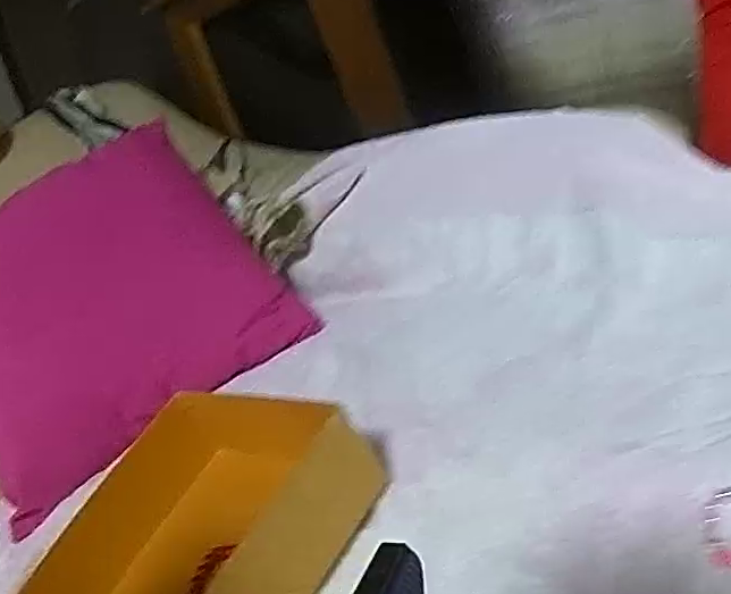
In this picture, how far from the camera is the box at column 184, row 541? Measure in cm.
47.2
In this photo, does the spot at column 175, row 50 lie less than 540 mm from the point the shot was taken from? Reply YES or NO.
NO
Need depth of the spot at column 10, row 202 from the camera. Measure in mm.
749
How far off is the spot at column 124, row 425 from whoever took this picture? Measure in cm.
65.1
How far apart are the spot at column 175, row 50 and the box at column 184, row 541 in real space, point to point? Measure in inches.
39.7
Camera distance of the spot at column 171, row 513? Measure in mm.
509
